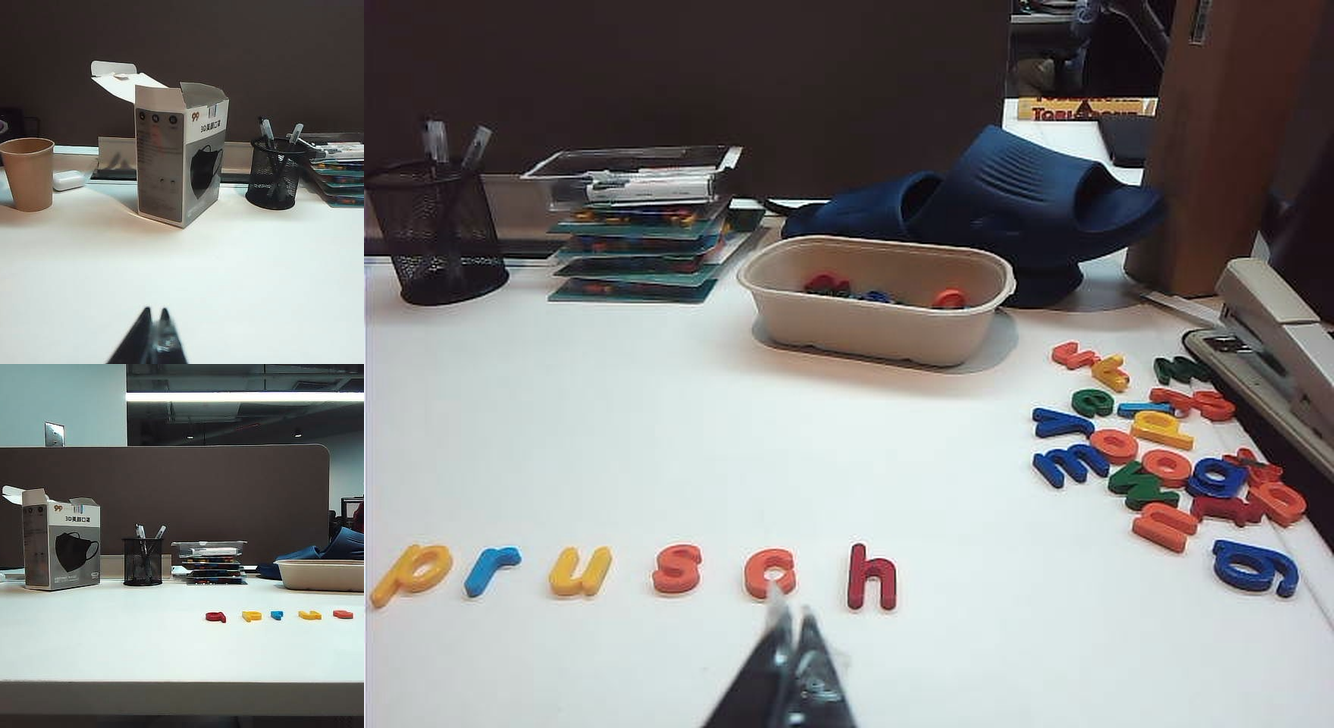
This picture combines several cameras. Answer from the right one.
Prompt: What's the distance to point [579, 265] from the camera position, in millimetres? Return JSON.
Response: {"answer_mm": 584}

Prompt: checking depth order, point [457, 73] or point [385, 173] nearer the camera? Return JSON.
Response: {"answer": "point [385, 173]"}

Prompt: please estimate depth for point [374, 450]
(in millimetres) Return JSON.
Response: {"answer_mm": 389}

Prompt: Point [1164, 369] vs point [1120, 592], which is nearer the lens? Return JSON.
Response: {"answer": "point [1120, 592]"}

Prompt: need distance point [579, 265] to point [457, 73]
(in millimetres) Return JSON.
Response: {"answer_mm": 287}

Prompt: Based on this photo, what's the distance between point [1164, 369] and point [1120, 592], in millimetres? Return JSON.
Response: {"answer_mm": 196}

Prompt: Give me the depth of point [436, 189]. (in millimetres) Return JSON.
Response: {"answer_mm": 534}

Prompt: How far would I have to move to get from point [385, 173] to point [374, 450] in a straight line, in millimetres? Return JSON.
Response: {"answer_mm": 288}

